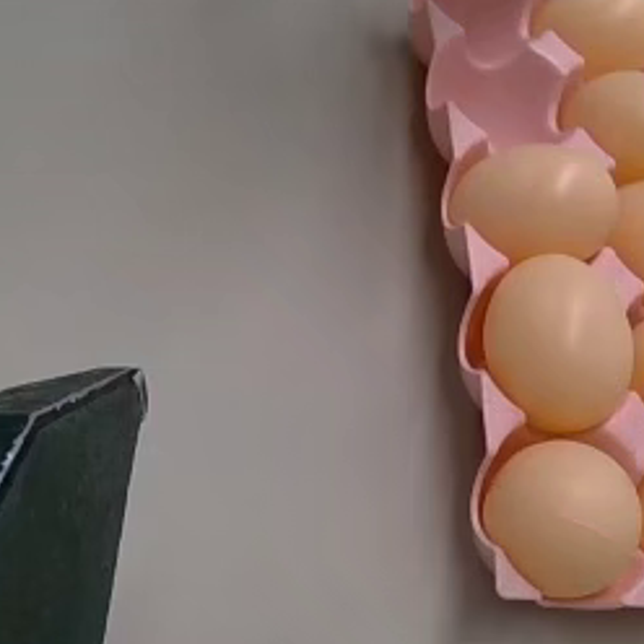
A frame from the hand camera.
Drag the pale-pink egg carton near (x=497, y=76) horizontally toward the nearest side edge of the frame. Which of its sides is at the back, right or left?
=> Left.
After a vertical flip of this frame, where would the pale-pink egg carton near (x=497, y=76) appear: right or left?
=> Right.
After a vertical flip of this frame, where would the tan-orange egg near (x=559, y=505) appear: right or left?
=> Right.
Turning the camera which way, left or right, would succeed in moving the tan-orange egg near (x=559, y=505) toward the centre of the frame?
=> Right.
